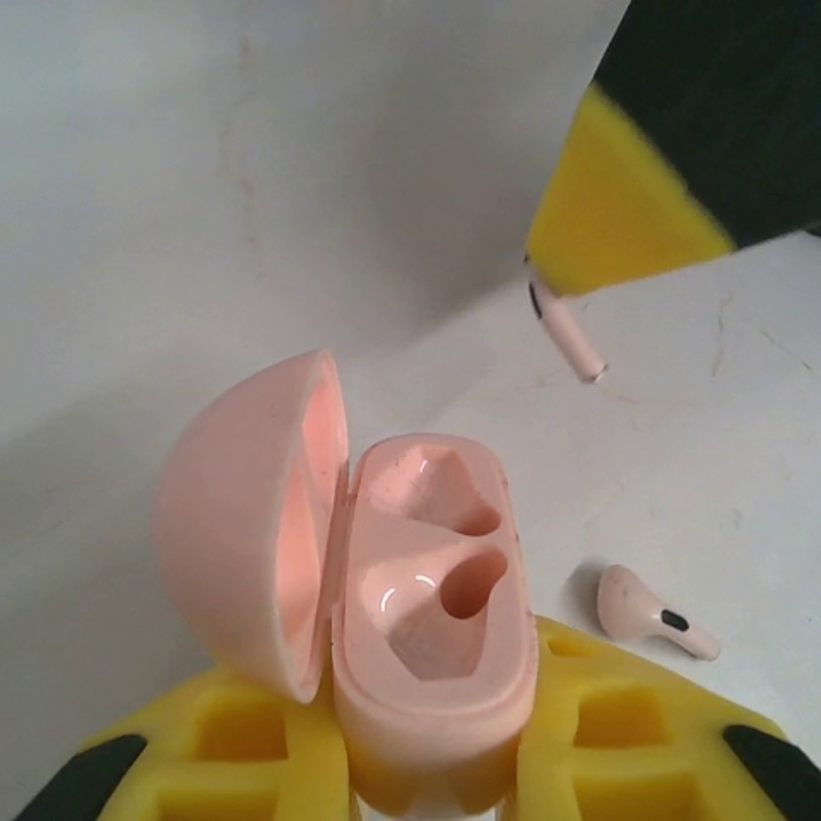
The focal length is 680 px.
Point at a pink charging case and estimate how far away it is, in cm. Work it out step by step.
Pixel: (288, 555)
Edges: (203, 411), (525, 721)
Span in pixels = √((525 − 203)² + (721 − 411)²) = 447 px
Actual span ≈ 4.5 cm
Distance from the camera = focal length × actual span ÷ span in pixels = 680 × 4.5 ÷ 447 = 6.8 cm
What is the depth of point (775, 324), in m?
0.23
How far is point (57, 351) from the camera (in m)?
0.14
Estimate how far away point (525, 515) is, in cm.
16.1
